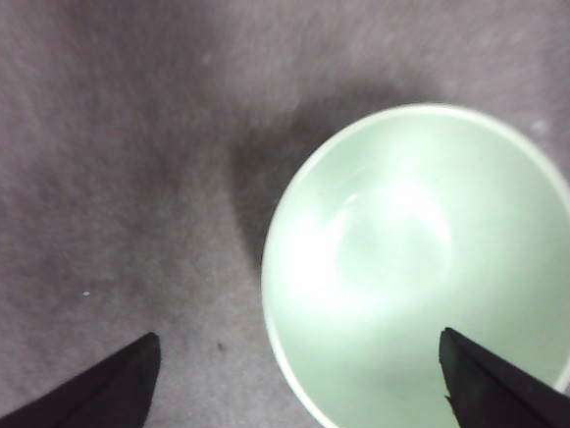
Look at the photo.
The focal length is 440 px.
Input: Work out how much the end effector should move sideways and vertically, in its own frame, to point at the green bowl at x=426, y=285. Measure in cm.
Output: Right 6.0 cm / down 2.8 cm
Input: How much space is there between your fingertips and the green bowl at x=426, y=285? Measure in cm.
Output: Roughly 11.3 cm
